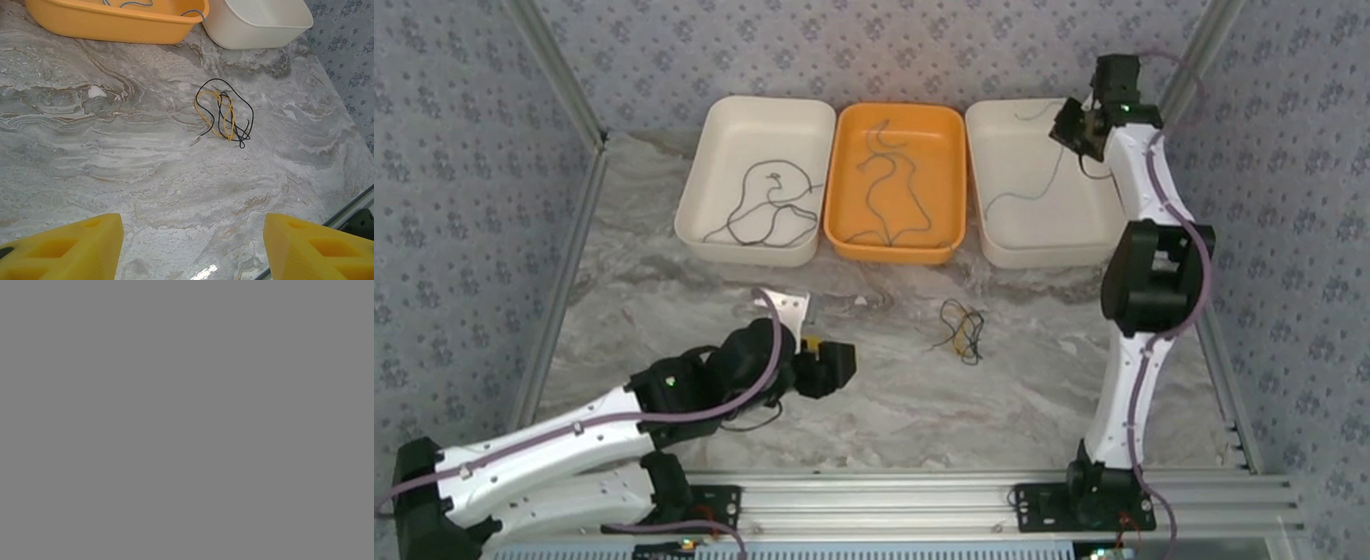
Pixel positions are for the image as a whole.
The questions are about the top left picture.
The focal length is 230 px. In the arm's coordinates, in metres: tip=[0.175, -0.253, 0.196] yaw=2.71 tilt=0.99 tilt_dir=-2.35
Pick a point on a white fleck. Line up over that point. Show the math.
White fleck: at (97, 91)
Spot straight below the gripper: (112, 241)
Offset right in the picture ~ -0.047 m
Offset up in the picture ~ 0.174 m
Picture right, in the arm's axes = (cos(yaw), sin(yaw)) = (cos(2.71), sin(2.71)) = (-0.908, 0.418)
Picture up, in the arm's axes = (-sin(yaw), cos(yaw)) = (-0.418, -0.908)
Move = offset right * picture right + offset up * picture up = -0.047 * (-0.908, 0.418) + 0.174 * (-0.418, -0.908) = (-0.030, -0.178) m
New position = tip + move = (0.175, -0.253) + (-0.030, -0.178) = (0.145, -0.431) m
Length of the move = sqrt((-0.030)**2 + (-0.178)**2) = 0.181 m
Already lined up (within 0.02 m)? 0.181 >= 0.02, so no
